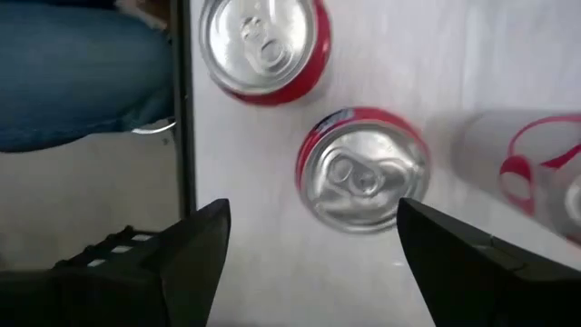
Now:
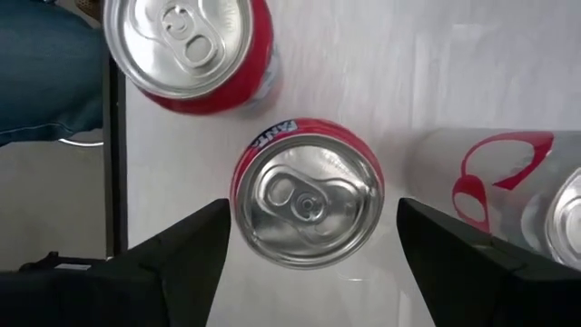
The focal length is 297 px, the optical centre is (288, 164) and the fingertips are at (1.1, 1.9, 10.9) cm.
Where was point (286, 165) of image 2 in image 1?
[344, 148]
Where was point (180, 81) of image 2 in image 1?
[254, 79]
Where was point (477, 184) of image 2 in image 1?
[525, 164]
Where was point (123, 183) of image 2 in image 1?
[193, 165]
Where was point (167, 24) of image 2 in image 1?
[245, 33]
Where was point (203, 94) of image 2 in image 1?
[274, 90]
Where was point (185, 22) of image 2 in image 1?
[260, 31]
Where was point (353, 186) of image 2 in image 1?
[403, 166]
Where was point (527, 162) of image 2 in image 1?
[575, 142]
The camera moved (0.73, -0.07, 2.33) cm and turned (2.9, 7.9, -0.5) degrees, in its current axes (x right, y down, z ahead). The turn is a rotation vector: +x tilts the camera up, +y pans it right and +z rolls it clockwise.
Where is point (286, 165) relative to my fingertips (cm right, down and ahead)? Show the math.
Same point in image 1: (344, 148)
Lens distortion: small
With the camera's turn undone = (344, 148) rotated by (-2.9, -7.9, 0.5) degrees = (302, 164)
Disparity in x = 302 - 286 = 16 px
Pixels from centre = 302 - 288 = 14 px
Depth = (focal length * move right - pixels from centre * move ahead) / disparity = (297 * 0.73 - 14 * 2.33) / 16 = (216.81 - 32.62) / 16 = 184.19 / 16 = 11.5 cm
Right of the camera = (x - centre x) * depth / focal length = (286 - 288) * 11.5 / 297 = -0.1 cm
Down from the camera = (y - centre y) * depth / focal length = (165 - 164) * 11.5 / 297 = 0.0 cm
Offset = (right, down, depth) - fingertips = (-0.1, 0.0, 11.5) - (1.1, 1.9, 10.9) = (-1.2, -1.9, 0.6) cm
Between the fingers? maybe
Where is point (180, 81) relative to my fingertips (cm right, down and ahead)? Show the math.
Same point in image 1: (254, 79)
Lens distortion: small
With the camera's turn undone = (254, 79) rotated by (-2.9, -7.9, 0.5) degrees = (213, 93)
Disparity in x = 213 - 180 = 33 px
Pixels from centre = 213 - 288 = -75 px
Depth = (focal length * move right - pixels from centre * move ahead) / disparity = (297 * 0.73 - (-75) * 2.33) / 33 = (216.81 - (-174.75)) / 33 = 391.56 / 33 = 11.9 cm
Right of the camera = (x - centre x) * depth / focal length = (180 - 288) * 11.9 / 297 = -4.3 cm
Down from the camera = (y - centre y) * depth / focal length = (81 - 164) * 11.9 / 297 = -3.3 cm
Offset = (right, down, depth) - fingertips = (-4.3, -3.3, 11.9) - (1.1, 1.9, 10.9) = (-5.4, -5.2, 1.0) cm
Between the fingers? no
